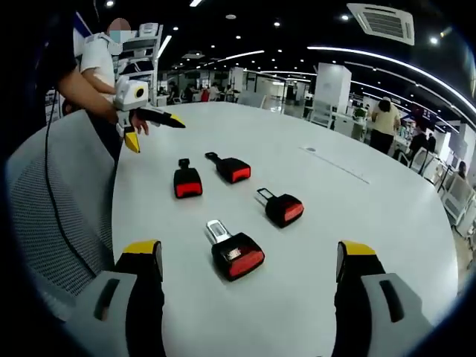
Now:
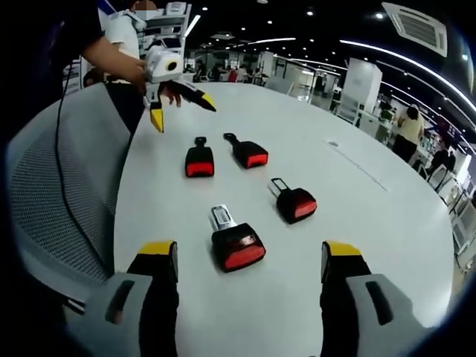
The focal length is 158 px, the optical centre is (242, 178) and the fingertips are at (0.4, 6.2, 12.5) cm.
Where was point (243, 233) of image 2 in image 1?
[241, 241]
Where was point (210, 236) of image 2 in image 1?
[209, 249]
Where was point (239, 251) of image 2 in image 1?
[240, 259]
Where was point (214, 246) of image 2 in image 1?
[215, 258]
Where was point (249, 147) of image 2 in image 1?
[232, 163]
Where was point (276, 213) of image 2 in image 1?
[267, 220]
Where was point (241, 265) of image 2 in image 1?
[244, 271]
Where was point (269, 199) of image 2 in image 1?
[258, 209]
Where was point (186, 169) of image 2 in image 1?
[175, 190]
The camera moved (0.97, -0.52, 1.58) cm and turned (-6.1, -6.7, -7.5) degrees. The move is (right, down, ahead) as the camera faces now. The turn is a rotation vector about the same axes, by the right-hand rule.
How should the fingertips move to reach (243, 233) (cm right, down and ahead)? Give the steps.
Match in image 1: (241, 241)
Lens distortion: too large to triangulate
Depth ≈ 17.2 cm
Right of the camera ≈ 0.1 cm
Down from the camera ≈ 6.3 cm
From the fingertips = (right, down, depth) - fingertips = (0.1, 6.3, 17.2) - (0.4, 6.2, 12.5) = (-0.3, 0.1, 4.7) cm
Between the fingers? no
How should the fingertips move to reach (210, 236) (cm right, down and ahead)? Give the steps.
Match in image 1: (209, 249)
Lens distortion: too large to triangulate
Depth ≈ 19.3 cm
Right of the camera ≈ -4.3 cm
Down from the camera ≈ 7.6 cm
From the fingertips = (right, down, depth) - fingertips = (-4.3, 7.6, 19.3) - (0.4, 6.2, 12.5) = (-4.7, 1.4, 6.8) cm
Between the fingers? no
